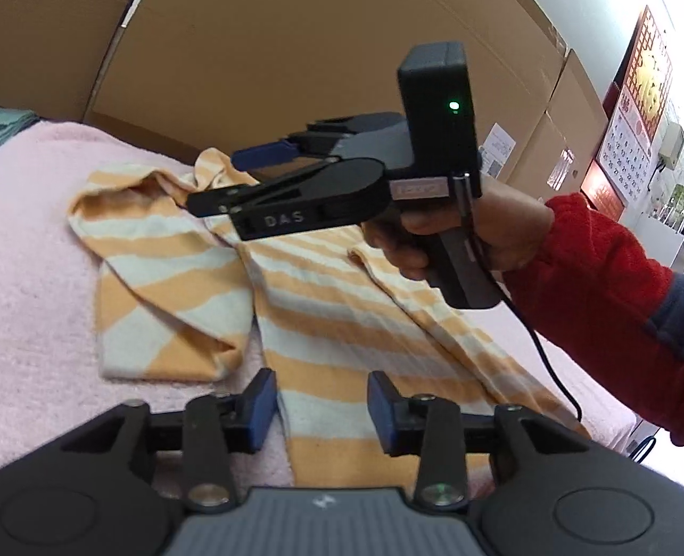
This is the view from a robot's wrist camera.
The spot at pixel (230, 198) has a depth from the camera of 9.5 in.
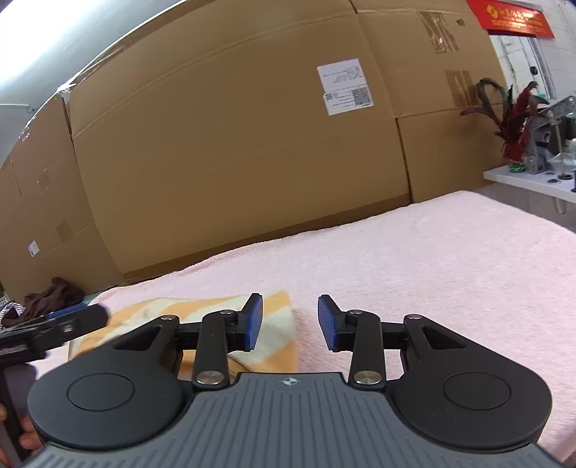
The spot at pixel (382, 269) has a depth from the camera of 10.9 in.
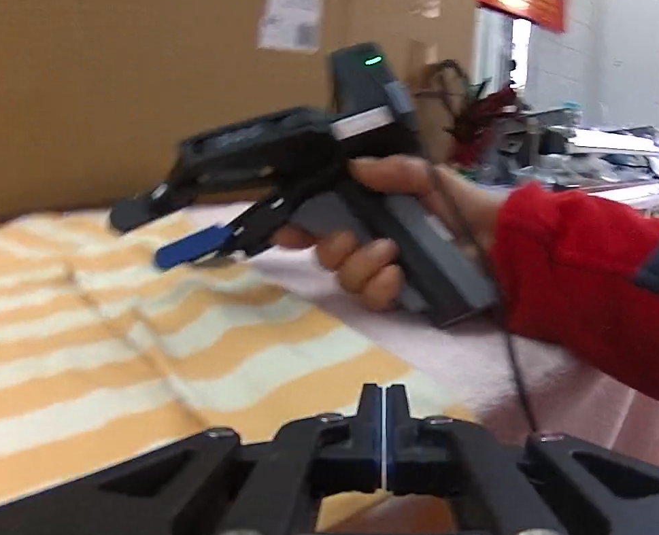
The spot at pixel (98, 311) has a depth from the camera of 11.3 in.
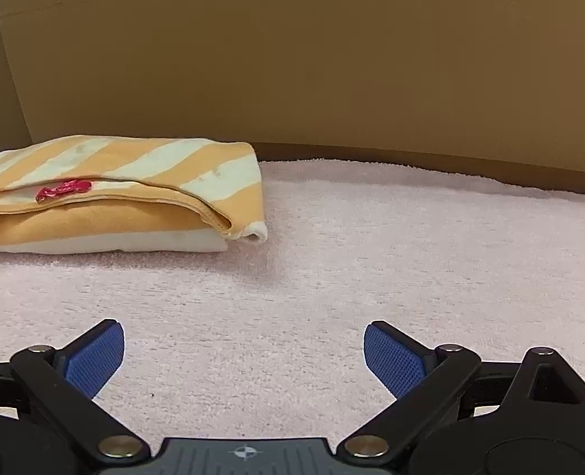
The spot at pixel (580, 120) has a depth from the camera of 12.5 in.
